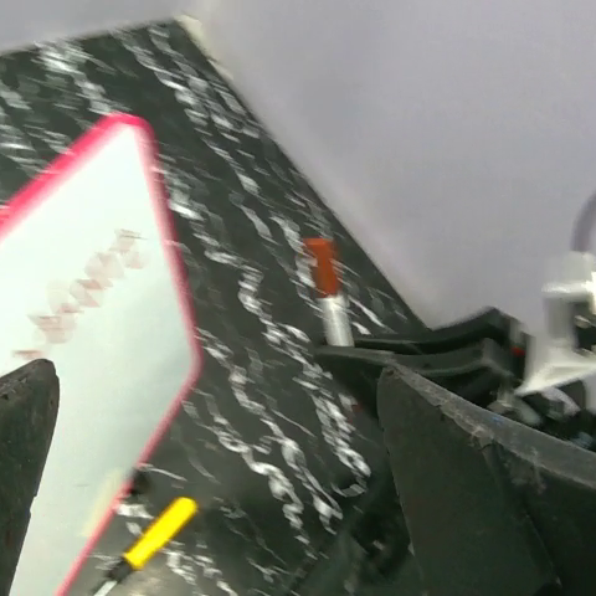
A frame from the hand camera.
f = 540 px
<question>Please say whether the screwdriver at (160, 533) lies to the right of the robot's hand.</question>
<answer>no</answer>
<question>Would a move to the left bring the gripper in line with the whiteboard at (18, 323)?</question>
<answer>yes</answer>
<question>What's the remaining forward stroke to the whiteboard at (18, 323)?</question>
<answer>The approach depth from the fingertips to the whiteboard at (18, 323) is about 0.113 m.</answer>
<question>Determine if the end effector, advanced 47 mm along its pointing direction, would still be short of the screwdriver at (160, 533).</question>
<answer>yes</answer>
